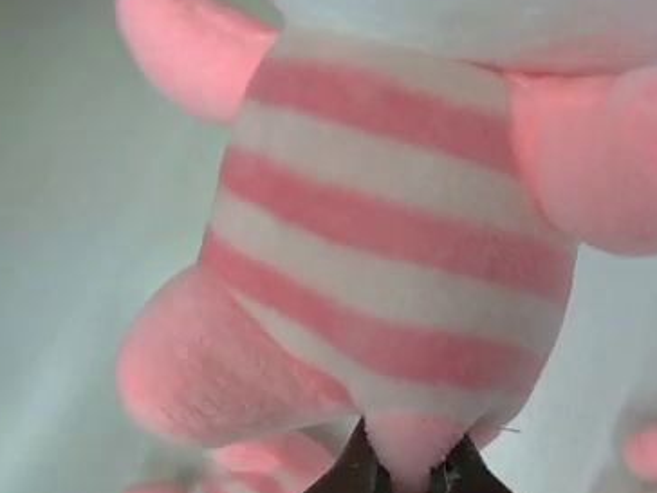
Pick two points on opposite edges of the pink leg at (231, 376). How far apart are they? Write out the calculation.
True size ≈ 2.6 cm
Opposite edges: (178, 439), (266, 337)
Size in pixels = √((266 - 178)² + (439 - 337)²) = 135 px
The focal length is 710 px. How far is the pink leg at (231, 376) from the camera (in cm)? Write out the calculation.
Distance = focal length × true size / size in pixels = 710 × 2.6 / 135 = 13.7 cm
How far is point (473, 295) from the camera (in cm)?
12.4
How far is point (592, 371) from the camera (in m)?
0.395
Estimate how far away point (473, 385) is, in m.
0.126
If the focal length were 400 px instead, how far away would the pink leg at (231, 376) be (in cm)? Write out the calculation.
Distance = focal length × true size / size in pixels = 400 × 2.6 / 135 = 7.7 cm
